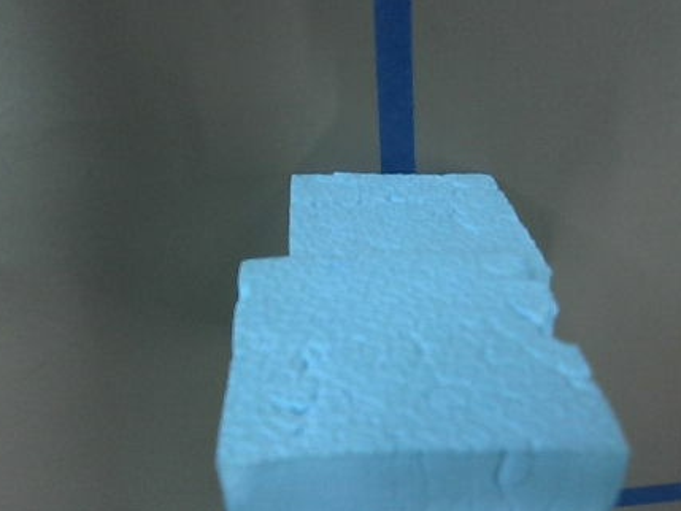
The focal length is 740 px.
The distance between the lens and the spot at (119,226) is 21.8 cm.
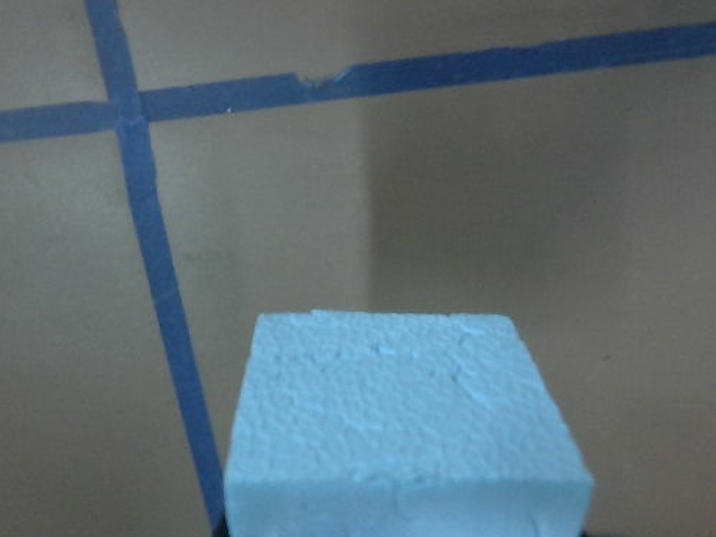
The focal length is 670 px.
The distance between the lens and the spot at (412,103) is 20.7 cm.
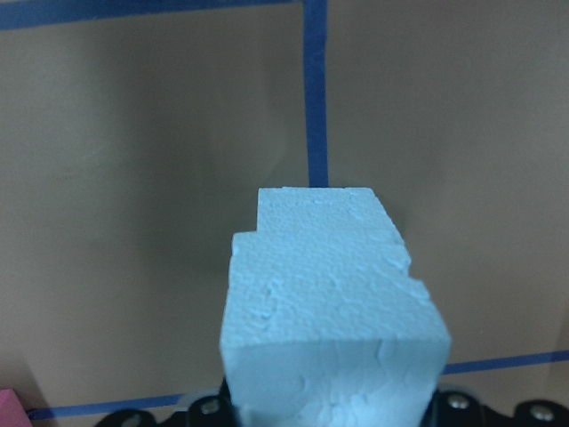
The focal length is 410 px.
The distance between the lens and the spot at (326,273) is 14.6 cm.
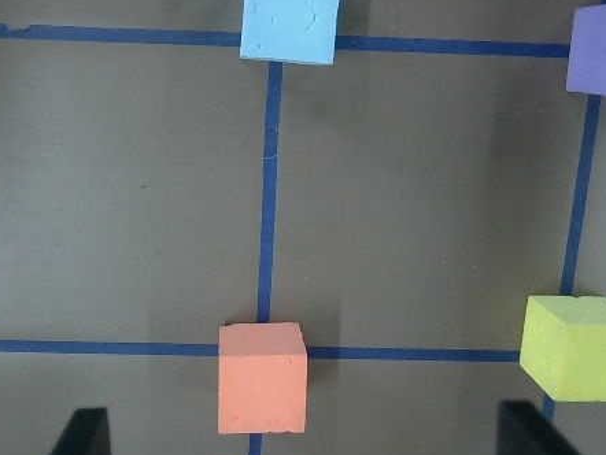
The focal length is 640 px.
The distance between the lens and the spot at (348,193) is 47.9 cm.
